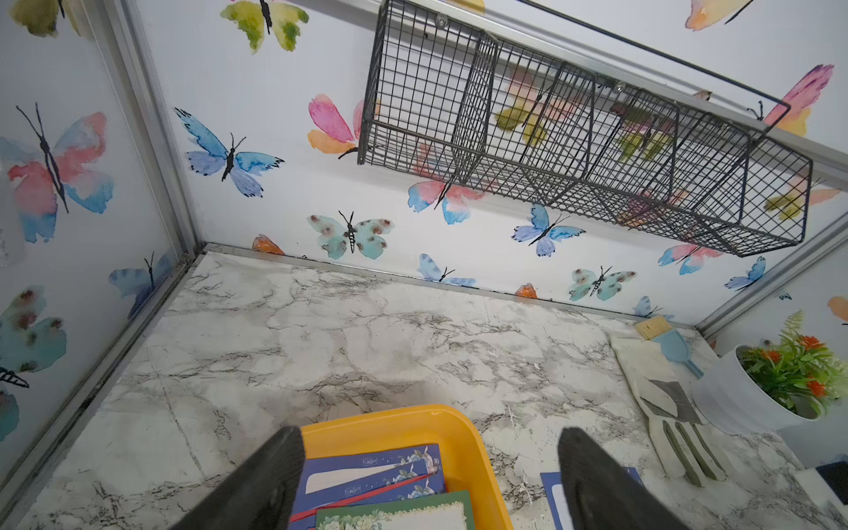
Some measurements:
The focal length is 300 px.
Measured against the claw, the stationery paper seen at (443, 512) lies right.
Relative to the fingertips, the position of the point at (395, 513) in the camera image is lower.
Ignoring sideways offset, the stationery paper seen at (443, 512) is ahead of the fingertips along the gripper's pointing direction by 0.121 m.
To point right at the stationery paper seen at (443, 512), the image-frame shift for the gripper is down.
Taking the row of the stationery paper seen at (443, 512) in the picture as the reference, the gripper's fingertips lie above it.
